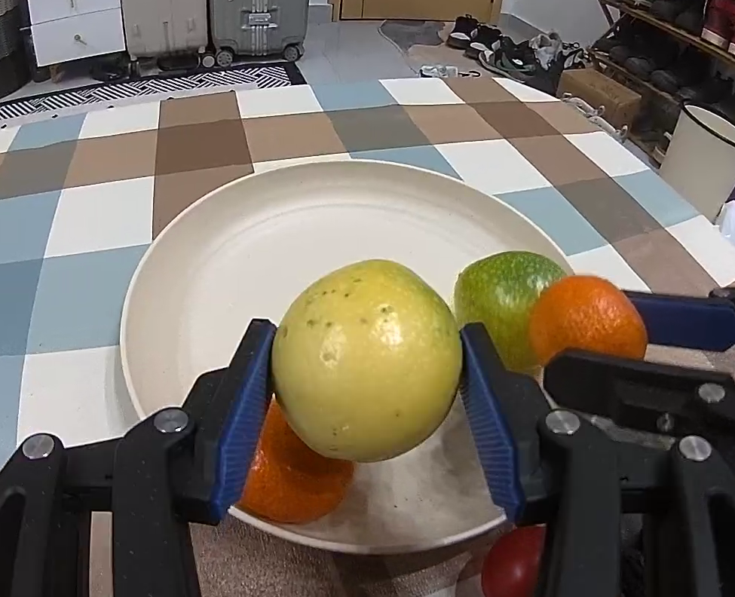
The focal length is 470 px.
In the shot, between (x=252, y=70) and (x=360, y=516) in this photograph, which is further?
(x=252, y=70)

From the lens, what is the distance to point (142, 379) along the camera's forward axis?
17.6cm

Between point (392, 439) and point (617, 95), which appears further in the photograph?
point (617, 95)

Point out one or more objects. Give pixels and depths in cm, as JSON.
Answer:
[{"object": "yellow-green fruit", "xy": [369, 357], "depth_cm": 10.2}, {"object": "green fruit", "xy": [501, 293], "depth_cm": 17.9}, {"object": "cream plate", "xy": [260, 229], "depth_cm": 24.9}, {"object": "red fruit", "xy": [516, 572], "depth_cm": 13.7}, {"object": "checked tablecloth", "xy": [4, 229], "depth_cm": 23.3}]

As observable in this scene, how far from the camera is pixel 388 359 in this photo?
0.102 meters

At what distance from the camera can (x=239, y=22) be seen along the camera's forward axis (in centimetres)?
144.3

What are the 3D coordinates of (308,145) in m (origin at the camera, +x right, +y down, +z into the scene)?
(-0.044, -0.113, 0.330)

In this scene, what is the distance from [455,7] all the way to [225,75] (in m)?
1.506

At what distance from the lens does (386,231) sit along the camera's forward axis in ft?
0.852

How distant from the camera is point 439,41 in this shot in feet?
6.323

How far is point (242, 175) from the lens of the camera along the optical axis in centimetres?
29.7

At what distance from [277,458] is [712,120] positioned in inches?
62.95

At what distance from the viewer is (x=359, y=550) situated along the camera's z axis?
139 mm

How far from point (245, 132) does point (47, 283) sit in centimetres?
19.0

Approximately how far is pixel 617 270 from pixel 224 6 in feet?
5.443

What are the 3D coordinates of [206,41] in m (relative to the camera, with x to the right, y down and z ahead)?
(-0.619, -0.944, 1.471)

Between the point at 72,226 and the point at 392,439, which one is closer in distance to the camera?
the point at 392,439

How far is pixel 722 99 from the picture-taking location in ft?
3.913
